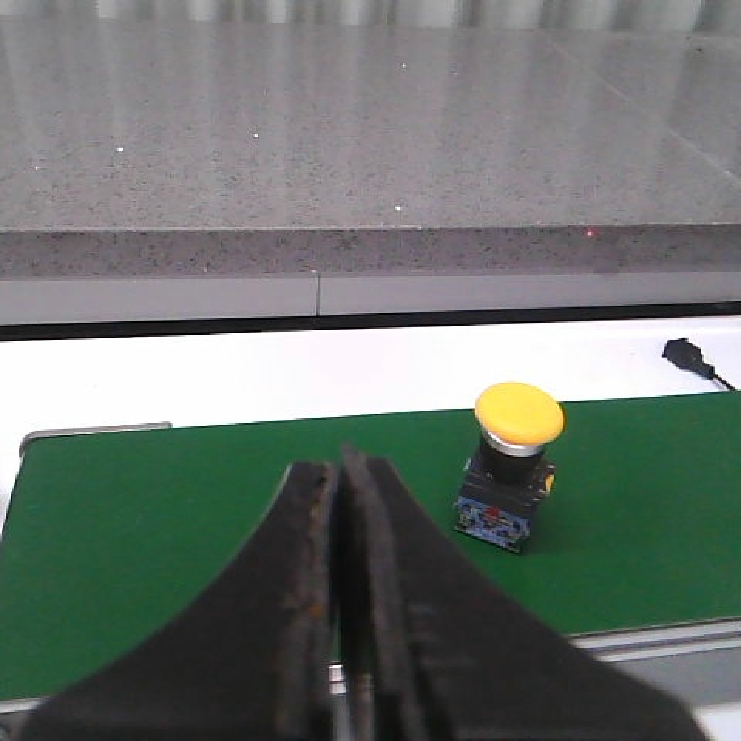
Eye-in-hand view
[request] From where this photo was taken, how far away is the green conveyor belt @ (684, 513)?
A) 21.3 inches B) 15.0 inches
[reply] B
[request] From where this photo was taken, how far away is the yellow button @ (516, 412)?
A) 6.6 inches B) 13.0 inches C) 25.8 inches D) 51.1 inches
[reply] B
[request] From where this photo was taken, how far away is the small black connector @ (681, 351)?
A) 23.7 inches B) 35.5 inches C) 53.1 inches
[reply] A
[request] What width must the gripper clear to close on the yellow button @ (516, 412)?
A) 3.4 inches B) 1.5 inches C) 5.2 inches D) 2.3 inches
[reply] B
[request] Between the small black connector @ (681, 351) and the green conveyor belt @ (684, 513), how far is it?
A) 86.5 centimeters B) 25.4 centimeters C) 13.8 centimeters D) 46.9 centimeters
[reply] B
